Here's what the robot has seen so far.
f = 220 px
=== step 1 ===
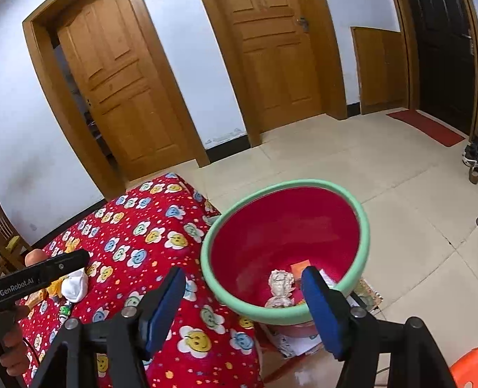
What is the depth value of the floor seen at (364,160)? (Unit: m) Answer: 1.22
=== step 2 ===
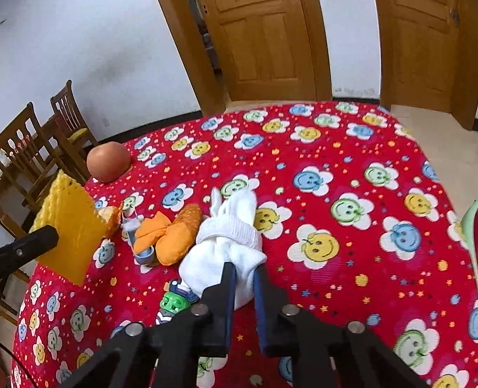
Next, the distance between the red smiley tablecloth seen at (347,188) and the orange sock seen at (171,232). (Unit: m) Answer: 0.16
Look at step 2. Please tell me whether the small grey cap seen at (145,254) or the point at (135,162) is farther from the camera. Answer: point at (135,162)
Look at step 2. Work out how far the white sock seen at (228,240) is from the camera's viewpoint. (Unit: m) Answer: 0.13
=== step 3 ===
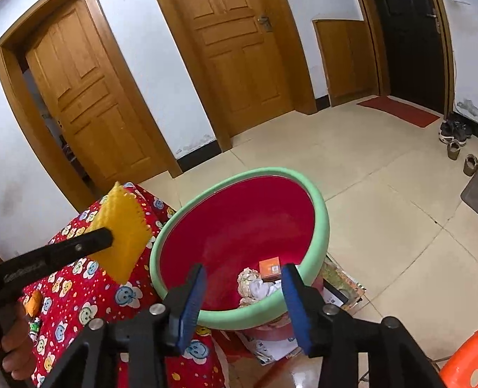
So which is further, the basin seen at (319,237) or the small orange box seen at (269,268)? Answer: small orange box
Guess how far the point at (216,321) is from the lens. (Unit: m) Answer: 0.18
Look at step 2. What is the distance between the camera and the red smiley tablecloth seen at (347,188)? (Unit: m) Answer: 0.18
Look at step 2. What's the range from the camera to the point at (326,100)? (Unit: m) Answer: 1.31
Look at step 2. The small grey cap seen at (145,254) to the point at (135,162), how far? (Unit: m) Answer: 0.22
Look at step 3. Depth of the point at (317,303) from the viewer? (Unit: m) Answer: 0.08
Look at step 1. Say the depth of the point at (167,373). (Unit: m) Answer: 0.15
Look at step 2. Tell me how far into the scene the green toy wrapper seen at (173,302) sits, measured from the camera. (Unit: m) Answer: 0.13
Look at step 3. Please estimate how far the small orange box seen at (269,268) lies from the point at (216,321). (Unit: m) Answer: 0.26
